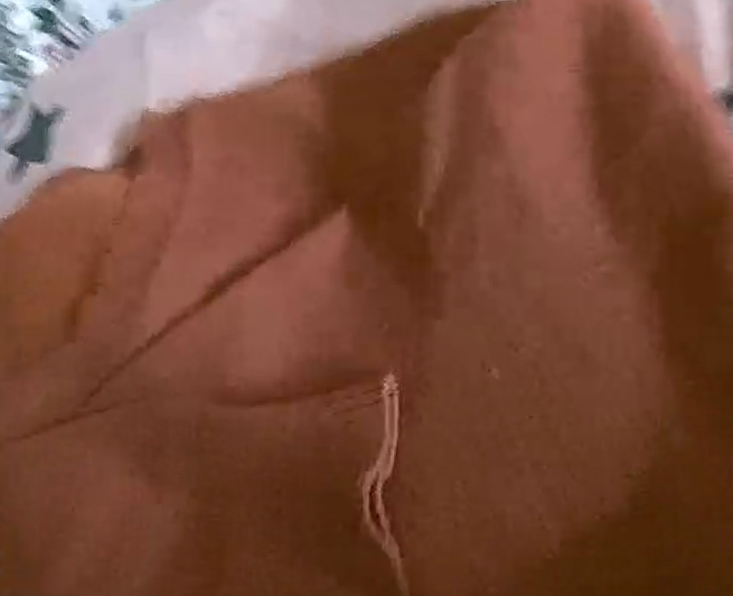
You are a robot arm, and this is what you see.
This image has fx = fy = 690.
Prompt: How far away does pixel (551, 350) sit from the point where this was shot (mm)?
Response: 142 millimeters from the camera.

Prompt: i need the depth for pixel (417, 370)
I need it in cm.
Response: Somewhere near 15.9 centimeters.

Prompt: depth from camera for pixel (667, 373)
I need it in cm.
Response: I'd estimate 12.6 centimeters.

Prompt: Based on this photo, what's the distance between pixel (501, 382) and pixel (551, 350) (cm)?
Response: About 1.3 centimeters.

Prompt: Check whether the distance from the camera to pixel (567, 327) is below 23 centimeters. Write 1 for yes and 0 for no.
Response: 1

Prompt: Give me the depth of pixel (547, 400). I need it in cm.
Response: It's roughly 13.9 centimeters from the lens.

